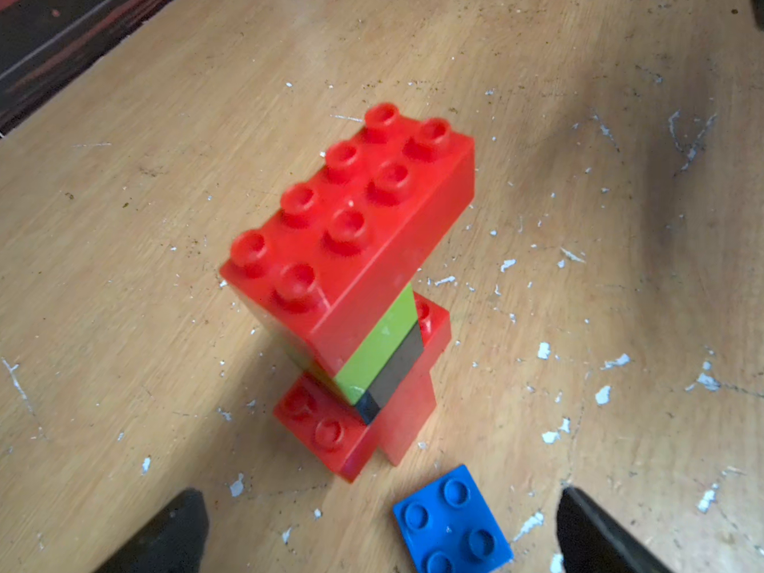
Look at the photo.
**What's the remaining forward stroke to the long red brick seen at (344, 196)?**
roughly 0.03 m

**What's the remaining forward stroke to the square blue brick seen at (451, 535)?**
roughly 0.02 m

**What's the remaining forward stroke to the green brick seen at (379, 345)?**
roughly 0.02 m

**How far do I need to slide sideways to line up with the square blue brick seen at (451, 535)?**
right: 0.03 m

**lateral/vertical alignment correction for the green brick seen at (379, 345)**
right: 0.00 m, up: 0.03 m

